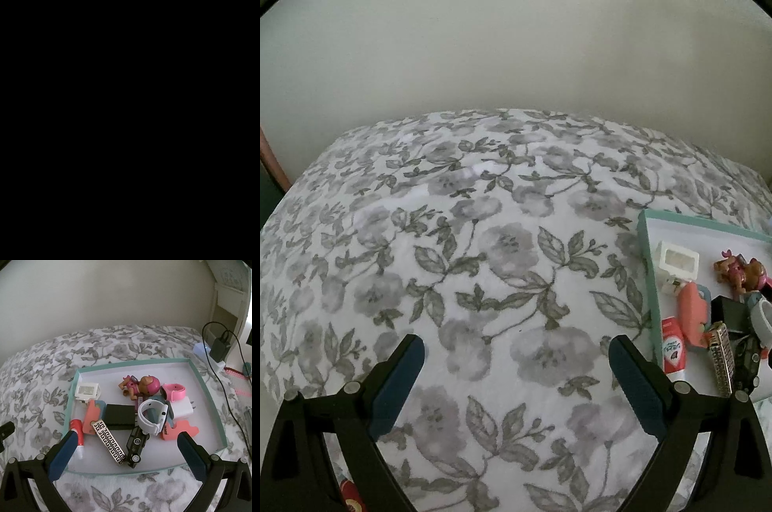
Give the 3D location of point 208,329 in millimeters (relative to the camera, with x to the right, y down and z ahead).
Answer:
(422, -304, 461)

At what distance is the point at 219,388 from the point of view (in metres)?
0.25

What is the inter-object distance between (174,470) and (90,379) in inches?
10.83

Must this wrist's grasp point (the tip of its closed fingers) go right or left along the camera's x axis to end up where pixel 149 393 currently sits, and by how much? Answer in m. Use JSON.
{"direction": "right", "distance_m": 0.042}

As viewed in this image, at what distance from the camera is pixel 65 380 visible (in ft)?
1.01

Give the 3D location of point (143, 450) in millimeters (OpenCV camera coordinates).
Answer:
(30, 109, 182)

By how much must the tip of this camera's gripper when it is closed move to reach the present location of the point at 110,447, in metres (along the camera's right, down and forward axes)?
(-0.026, 0.048, 0.042)

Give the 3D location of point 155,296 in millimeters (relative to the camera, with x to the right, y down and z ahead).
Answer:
(128, -402, 412)

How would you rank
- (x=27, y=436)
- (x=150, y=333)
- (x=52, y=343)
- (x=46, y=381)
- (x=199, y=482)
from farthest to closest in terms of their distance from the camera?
(x=52, y=343), (x=150, y=333), (x=46, y=381), (x=27, y=436), (x=199, y=482)

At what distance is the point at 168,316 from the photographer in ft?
1.56

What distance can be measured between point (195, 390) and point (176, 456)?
0.515 feet

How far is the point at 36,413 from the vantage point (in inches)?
9.76

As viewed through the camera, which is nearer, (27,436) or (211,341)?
(27,436)

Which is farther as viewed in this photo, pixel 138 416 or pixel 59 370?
pixel 59 370

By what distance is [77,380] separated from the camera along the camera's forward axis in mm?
278

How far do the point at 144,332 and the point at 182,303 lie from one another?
268mm

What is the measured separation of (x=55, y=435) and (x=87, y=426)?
0.09m

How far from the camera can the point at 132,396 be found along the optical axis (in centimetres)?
22.3

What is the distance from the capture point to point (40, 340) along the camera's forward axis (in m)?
0.55

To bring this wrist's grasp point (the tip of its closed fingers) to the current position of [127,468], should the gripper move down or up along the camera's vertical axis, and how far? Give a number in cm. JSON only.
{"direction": "down", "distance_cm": 8.9}

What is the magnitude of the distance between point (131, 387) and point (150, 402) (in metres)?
0.05

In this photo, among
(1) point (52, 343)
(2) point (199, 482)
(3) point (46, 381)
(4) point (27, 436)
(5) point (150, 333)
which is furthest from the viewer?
(1) point (52, 343)

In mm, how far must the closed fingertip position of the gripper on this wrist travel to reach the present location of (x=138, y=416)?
49

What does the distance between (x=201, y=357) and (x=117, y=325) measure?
37.3cm

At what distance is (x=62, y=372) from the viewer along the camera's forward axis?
0.33m

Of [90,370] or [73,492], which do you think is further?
[90,370]

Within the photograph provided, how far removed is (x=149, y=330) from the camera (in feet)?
1.45
